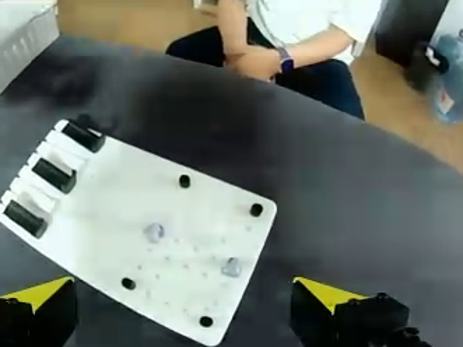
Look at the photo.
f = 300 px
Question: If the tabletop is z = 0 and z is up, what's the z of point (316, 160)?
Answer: 0.0 in

